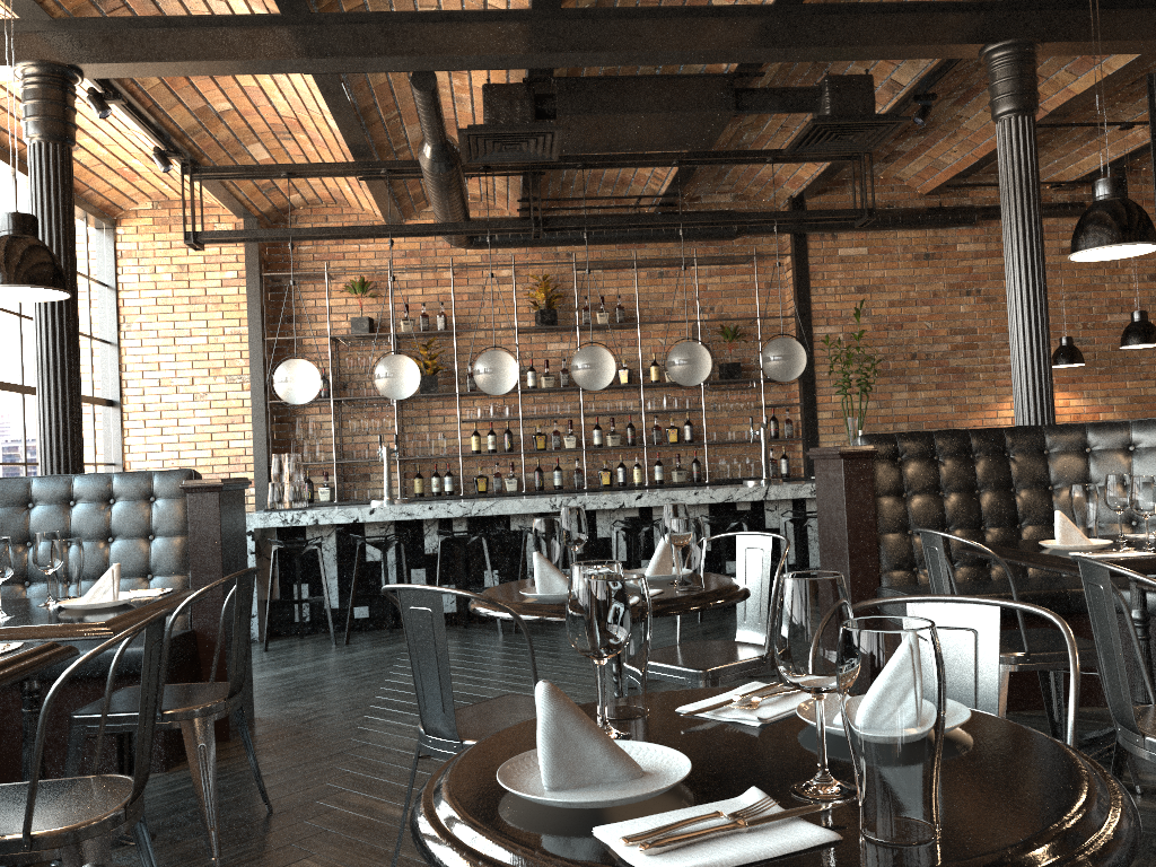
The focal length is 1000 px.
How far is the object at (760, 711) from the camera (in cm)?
151.7
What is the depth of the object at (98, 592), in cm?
326.2
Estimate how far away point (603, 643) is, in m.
1.346
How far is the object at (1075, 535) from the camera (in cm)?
347.4
